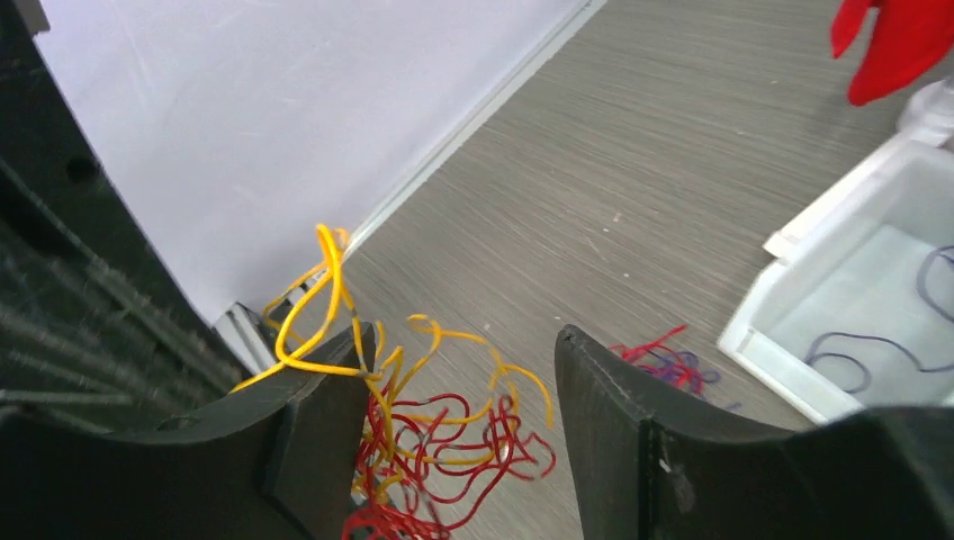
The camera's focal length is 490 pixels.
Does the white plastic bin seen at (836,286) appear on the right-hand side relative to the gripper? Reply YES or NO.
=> YES
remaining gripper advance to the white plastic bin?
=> 14.5 centimeters
